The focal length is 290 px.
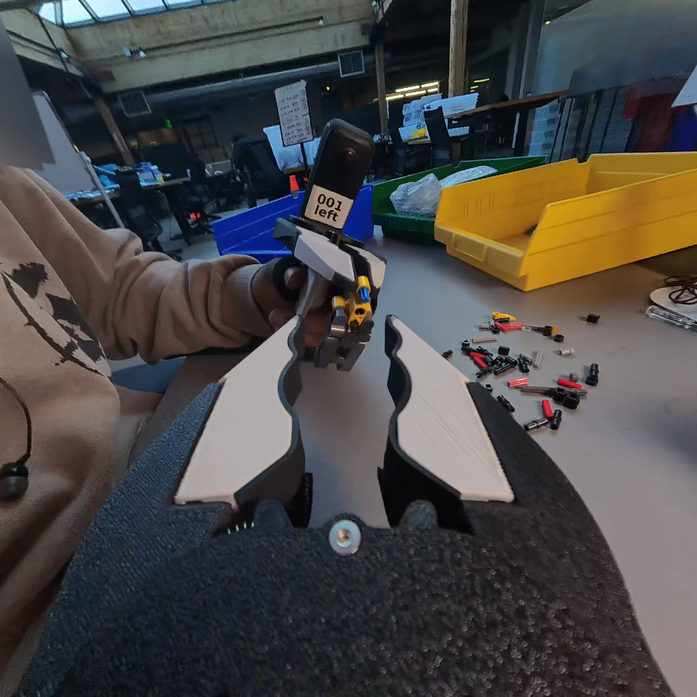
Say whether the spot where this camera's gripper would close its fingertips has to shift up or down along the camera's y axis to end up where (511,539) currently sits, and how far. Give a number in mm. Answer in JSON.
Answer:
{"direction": "down", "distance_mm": 50}

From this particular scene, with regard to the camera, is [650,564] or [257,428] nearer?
[257,428]

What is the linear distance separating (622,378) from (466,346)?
118 millimetres

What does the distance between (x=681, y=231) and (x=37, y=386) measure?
0.653 meters

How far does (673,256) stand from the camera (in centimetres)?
37.3

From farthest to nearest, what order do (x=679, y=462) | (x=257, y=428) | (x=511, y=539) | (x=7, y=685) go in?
(x=679, y=462)
(x=7, y=685)
(x=257, y=428)
(x=511, y=539)

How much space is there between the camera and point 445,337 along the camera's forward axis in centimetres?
31.2

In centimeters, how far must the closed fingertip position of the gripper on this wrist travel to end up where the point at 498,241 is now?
48.4

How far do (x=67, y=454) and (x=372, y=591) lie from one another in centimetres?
23.2

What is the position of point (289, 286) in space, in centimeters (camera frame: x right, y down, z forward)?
(-4.3, -4.5, 21.4)

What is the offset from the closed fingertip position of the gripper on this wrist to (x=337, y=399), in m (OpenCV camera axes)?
(-0.010, 0.060, 0.107)

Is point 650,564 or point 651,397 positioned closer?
point 650,564

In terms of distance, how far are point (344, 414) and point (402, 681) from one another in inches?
8.13

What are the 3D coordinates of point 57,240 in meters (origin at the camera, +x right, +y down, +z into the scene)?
(-0.273, -0.101, 0.275)

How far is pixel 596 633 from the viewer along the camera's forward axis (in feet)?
0.144

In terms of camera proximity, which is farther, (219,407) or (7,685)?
(7,685)

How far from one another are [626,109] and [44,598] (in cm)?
600.2

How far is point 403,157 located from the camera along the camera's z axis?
4181 mm

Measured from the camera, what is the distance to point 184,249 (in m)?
4.062

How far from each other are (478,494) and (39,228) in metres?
0.393

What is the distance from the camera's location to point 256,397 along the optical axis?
0.285 feet

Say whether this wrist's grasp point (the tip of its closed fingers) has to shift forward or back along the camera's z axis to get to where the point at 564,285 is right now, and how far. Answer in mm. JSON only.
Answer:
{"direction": "forward", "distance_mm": 206}

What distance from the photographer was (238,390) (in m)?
0.090

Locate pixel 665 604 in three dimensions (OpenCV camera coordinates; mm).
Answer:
(136, 110, 126)

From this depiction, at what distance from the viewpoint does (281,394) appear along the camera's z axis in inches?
3.49

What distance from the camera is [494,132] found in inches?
181.93

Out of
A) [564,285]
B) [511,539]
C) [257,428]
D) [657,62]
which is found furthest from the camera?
[657,62]
